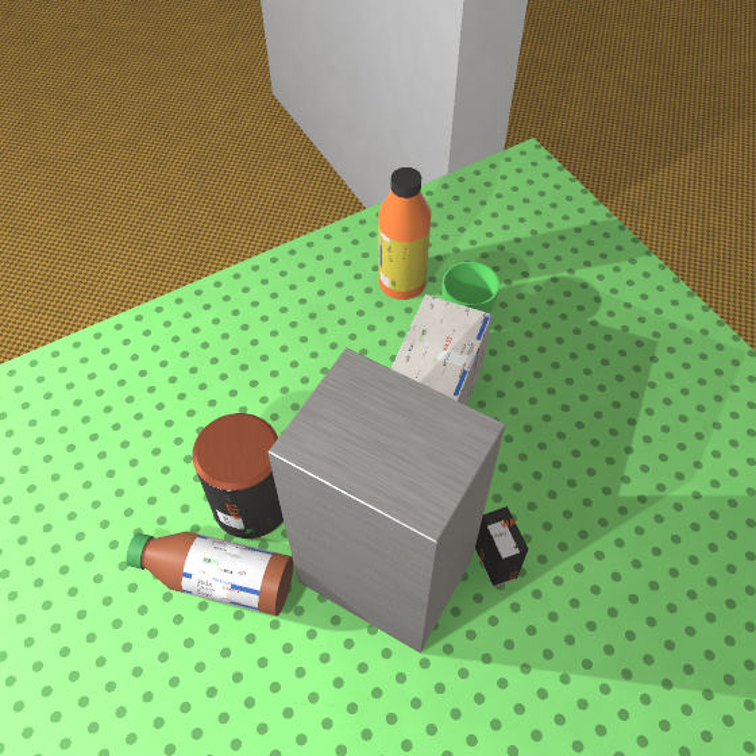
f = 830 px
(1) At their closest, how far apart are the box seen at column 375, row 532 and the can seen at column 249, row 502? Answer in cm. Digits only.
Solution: 4.3
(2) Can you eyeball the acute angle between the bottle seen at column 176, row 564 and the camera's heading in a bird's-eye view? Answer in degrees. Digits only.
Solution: 76
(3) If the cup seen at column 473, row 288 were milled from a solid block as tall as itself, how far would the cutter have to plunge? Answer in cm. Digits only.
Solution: 5.1
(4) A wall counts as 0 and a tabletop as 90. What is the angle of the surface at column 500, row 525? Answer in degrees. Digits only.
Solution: 90
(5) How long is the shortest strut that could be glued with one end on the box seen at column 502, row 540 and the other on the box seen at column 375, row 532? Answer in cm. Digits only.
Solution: 0.7
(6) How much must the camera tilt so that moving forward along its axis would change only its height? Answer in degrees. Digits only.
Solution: 34
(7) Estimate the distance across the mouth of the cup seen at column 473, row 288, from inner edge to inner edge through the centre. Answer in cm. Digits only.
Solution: 5.6
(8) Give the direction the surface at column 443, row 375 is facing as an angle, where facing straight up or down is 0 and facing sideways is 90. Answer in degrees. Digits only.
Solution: 0
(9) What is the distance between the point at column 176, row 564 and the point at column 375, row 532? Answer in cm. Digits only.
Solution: 23.7
